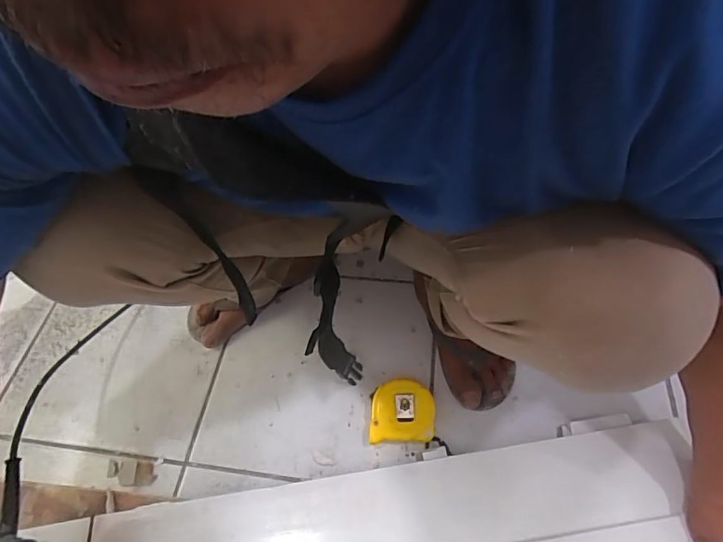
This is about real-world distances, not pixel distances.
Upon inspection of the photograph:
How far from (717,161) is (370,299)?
52.1 centimetres

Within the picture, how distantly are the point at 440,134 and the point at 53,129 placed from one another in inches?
7.94

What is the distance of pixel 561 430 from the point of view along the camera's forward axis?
573 mm

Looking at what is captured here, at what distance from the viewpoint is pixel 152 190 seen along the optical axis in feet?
1.11

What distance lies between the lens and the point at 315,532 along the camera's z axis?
497mm

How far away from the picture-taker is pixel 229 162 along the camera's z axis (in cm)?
25.5

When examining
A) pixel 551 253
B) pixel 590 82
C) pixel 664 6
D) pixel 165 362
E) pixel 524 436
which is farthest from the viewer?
pixel 165 362

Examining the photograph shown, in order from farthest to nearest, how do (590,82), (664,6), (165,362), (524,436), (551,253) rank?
1. (165,362)
2. (524,436)
3. (551,253)
4. (590,82)
5. (664,6)

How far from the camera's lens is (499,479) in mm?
525

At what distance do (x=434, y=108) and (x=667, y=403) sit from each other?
55.0 centimetres

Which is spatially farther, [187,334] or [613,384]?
[187,334]

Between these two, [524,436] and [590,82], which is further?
[524,436]

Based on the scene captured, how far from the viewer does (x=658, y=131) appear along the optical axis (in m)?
0.20

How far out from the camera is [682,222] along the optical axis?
0.25 m

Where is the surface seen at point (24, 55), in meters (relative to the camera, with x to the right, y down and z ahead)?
(-0.158, -0.101, 0.220)

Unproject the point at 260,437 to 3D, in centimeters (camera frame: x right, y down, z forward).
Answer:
(-12.9, 21.2, 60.0)

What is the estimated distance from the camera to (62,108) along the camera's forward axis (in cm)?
24.2

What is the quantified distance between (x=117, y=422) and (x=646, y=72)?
0.68 meters

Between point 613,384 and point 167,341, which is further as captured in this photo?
point 167,341

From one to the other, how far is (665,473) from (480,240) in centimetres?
40.3

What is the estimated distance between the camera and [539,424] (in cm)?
58.5

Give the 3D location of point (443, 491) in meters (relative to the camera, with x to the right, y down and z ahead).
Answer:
(0.090, 0.242, 0.517)

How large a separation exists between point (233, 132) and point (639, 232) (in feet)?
0.74
